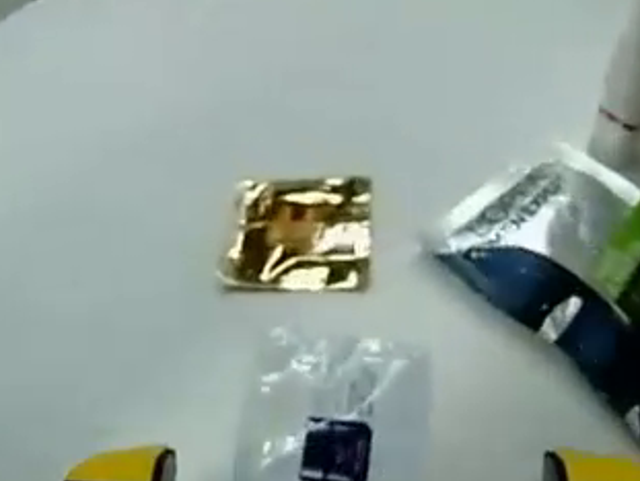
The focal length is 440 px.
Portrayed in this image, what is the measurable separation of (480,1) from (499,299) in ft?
1.116

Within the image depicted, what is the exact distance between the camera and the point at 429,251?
179 millimetres

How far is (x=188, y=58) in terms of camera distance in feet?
1.052

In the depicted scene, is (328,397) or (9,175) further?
(9,175)

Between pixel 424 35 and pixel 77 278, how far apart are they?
0.957 ft

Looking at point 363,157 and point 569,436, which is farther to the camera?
point 363,157

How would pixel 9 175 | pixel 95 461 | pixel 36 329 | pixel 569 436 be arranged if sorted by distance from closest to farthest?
pixel 95 461 → pixel 569 436 → pixel 36 329 → pixel 9 175

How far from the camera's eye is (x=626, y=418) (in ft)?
0.393

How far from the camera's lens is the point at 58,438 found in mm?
141

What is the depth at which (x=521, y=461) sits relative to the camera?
0.399 feet

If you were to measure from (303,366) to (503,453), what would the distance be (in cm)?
7.7

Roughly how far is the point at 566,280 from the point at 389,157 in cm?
10.8

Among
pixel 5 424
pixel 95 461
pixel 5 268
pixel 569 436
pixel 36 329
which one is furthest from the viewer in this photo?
pixel 5 268

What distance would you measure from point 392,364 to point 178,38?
34.5 cm

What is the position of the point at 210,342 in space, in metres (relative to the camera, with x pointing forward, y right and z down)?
(0.164, -0.043, 0.039)

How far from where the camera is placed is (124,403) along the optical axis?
5.91 inches

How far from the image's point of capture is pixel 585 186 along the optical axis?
0.191 metres

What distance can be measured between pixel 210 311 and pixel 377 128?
0.134 metres

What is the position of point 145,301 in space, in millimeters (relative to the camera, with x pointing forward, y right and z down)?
(179, -77, 26)

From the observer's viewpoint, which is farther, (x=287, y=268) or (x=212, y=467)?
(x=287, y=268)

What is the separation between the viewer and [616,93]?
0.563 feet

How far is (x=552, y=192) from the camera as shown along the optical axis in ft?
0.624

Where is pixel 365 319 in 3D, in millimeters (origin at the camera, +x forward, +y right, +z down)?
(164, 17, 30)
